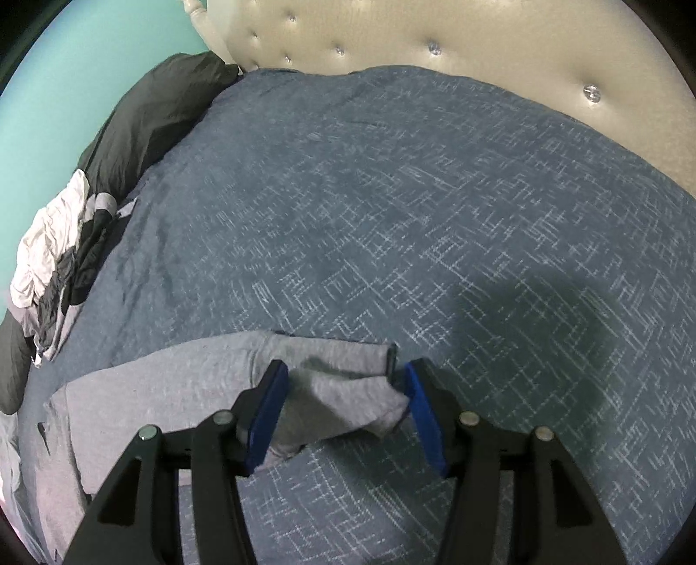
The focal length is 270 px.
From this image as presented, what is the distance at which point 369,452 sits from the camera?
11.0 cm

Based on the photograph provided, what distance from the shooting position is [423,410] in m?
0.09

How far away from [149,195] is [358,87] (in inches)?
18.14

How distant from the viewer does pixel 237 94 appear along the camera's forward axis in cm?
47.0

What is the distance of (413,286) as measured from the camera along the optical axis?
138mm

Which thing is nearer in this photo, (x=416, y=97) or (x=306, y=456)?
(x=306, y=456)

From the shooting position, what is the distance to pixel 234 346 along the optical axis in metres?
0.14

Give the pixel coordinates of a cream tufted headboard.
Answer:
(435, 34)

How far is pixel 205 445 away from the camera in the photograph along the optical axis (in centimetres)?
6.0

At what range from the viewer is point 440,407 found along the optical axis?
8.0cm

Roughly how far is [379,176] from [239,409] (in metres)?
0.18

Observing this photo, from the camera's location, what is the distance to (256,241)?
212 millimetres

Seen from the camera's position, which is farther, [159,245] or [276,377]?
[159,245]

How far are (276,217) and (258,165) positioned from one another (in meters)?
0.12

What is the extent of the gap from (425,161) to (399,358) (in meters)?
0.14

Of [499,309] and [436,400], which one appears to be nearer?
[436,400]

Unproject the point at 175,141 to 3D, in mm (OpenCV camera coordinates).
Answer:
(-455, -423, 517)

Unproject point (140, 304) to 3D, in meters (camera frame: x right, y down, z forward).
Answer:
(-0.250, 0.008, 0.257)
